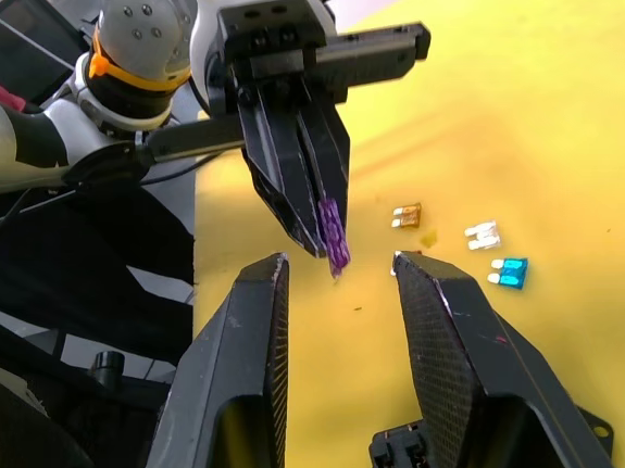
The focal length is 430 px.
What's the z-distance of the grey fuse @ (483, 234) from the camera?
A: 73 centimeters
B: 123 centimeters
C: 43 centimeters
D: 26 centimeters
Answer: D: 26 centimeters
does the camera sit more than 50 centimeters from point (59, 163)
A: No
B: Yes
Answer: A: No
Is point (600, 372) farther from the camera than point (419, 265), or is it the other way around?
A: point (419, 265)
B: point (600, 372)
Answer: B: point (600, 372)
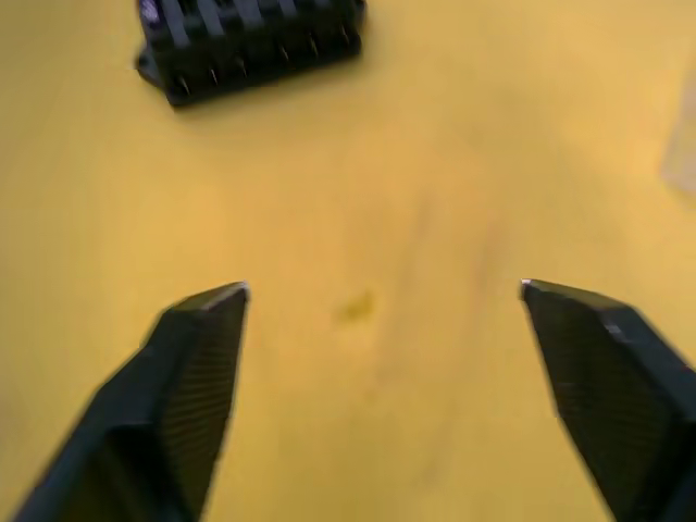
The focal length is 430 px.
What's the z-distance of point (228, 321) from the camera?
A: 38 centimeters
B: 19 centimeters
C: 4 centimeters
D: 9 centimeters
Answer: D: 9 centimeters
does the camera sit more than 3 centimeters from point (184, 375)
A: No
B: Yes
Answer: B: Yes
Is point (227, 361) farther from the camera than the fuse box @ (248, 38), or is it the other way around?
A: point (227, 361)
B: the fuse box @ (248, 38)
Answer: B: the fuse box @ (248, 38)
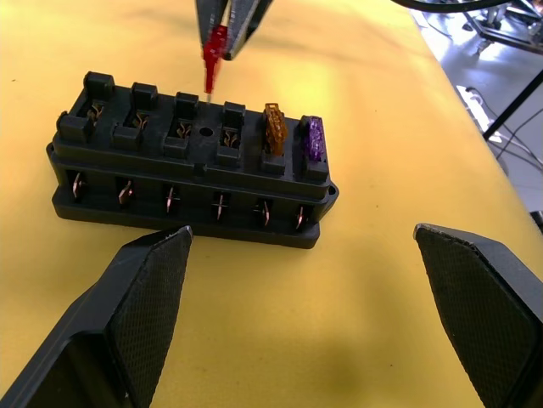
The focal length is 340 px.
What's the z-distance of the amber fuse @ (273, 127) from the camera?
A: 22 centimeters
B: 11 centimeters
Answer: B: 11 centimeters
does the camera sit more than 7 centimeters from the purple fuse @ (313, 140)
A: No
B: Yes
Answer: B: Yes
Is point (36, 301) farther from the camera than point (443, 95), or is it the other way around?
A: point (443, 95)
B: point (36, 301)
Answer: A: point (443, 95)
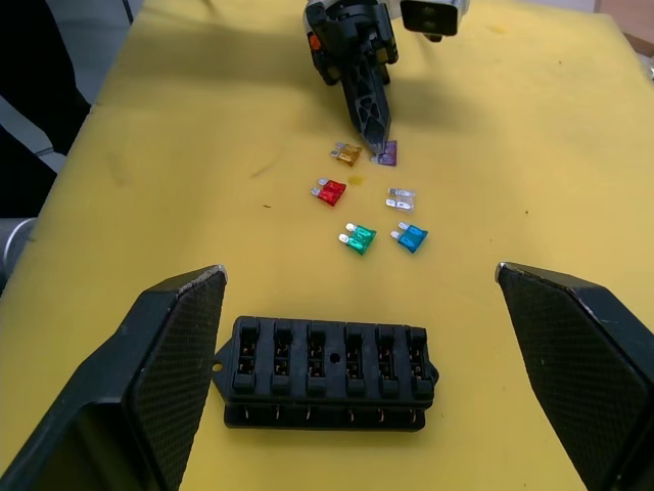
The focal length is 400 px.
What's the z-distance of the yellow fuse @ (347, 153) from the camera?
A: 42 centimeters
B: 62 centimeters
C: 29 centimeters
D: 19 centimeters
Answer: C: 29 centimeters
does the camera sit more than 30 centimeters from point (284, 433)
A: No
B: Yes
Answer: A: No
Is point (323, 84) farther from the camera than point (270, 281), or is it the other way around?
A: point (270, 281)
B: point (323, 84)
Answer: B: point (323, 84)
